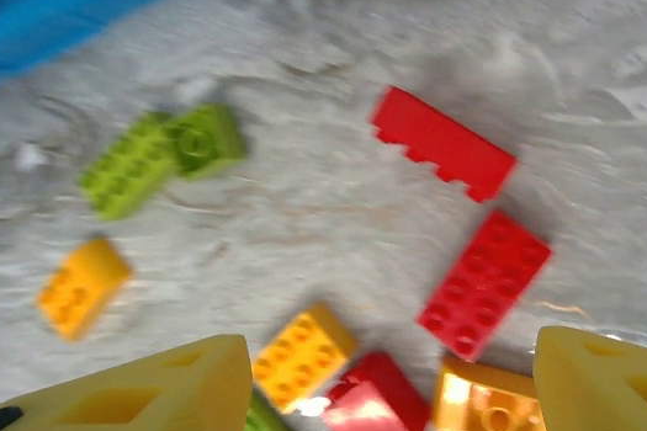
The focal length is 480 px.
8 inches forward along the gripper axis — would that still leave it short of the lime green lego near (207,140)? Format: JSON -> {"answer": false}
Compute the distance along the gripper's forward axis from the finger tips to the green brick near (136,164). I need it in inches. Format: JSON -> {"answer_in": 6.7}
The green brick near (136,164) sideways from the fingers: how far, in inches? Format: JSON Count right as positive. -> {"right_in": -5.4}
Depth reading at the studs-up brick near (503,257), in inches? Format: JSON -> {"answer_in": 8.2}
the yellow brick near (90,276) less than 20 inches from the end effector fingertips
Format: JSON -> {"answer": true}
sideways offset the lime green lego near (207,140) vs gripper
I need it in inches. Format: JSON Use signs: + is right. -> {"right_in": -3.7}
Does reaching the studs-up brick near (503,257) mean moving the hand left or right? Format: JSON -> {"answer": "right"}
